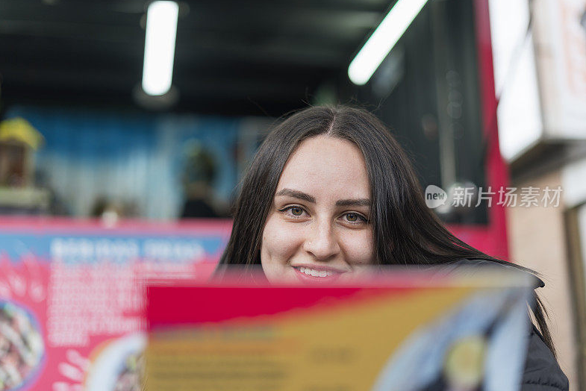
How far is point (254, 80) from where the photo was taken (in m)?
6.23

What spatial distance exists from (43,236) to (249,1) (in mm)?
2877

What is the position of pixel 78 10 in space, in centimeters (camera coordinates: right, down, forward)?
(-166, -143, 479)

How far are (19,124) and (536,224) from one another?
103 inches

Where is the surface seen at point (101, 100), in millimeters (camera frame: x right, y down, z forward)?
(-2016, -1000, 6505)

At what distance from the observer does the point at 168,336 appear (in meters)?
0.50

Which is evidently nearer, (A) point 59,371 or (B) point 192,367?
(B) point 192,367

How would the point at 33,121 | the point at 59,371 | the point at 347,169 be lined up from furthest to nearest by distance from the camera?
the point at 33,121
the point at 59,371
the point at 347,169

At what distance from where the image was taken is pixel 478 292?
1.72ft

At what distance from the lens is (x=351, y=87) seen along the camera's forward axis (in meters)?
5.54

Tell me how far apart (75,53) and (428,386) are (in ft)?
18.8

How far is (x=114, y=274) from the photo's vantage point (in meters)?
2.20

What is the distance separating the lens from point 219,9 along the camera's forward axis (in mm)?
4661

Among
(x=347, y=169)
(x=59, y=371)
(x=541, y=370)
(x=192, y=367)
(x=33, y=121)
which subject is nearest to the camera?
(x=192, y=367)

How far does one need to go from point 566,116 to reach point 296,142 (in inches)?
42.3

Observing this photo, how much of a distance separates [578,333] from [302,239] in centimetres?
110

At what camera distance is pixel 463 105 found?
330cm

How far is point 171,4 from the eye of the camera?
14.0ft

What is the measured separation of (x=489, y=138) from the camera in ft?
8.95

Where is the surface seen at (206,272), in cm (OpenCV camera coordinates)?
(-32, 28, 228)

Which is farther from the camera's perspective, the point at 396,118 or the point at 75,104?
the point at 75,104

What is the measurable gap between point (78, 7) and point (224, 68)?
5.18 ft

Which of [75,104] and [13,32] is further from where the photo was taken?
[75,104]
